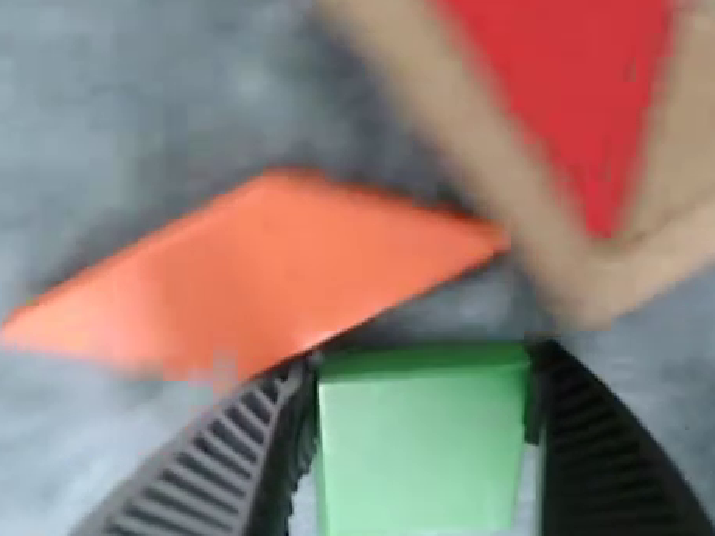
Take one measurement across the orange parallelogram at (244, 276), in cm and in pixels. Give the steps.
Real size ~ 2.7 cm
Edge pixels: (208, 203), (285, 359)
Size in the image = sqrt((285 - 208)**2 + (359 - 203)**2) = 174 px
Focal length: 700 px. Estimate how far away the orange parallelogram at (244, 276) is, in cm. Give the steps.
Distance = focal length * real size / size in the image = 700 * 2.7 / 174 = 10.9 cm
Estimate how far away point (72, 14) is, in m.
0.093
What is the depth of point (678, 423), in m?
0.129
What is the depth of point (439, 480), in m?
0.121
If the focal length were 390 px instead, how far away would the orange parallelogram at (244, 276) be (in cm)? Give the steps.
Distance = focal length * real size / size in the image = 390 * 2.7 / 174 = 6.1 cm
